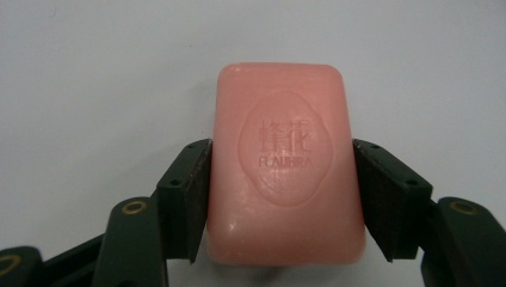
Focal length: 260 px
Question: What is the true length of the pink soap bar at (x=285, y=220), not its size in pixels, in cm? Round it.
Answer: 6 centimeters, roughly.

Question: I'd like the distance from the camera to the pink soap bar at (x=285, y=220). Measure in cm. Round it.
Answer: I'd say 7 centimeters.

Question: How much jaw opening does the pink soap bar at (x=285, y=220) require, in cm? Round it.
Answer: 5 centimeters

